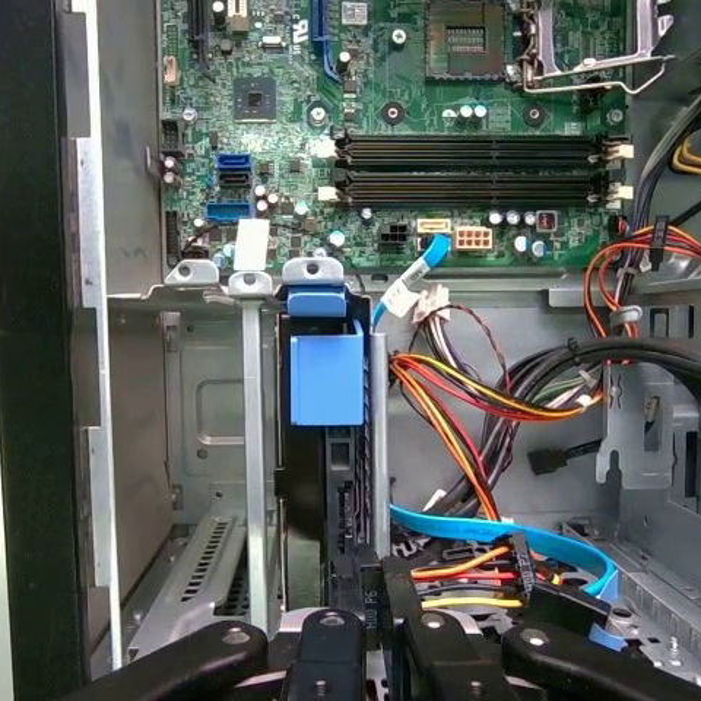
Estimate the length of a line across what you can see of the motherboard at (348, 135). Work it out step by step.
True size: about 23.8 cm
Endpoints: (161, 135), (624, 135)
Size in the image = 624 - 161 = 463 px
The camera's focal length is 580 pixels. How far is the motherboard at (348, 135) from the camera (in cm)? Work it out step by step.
Distance from the camera = focal length * true size / size in the image = 580 * 23.8 / 463 = 29.8 cm
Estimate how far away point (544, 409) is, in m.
0.251
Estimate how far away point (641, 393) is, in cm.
27.3
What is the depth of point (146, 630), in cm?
19.2
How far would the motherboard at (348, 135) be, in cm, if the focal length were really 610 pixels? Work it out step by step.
Distance from the camera = focal length * true size / size in the image = 610 * 23.8 / 463 = 31.4 cm
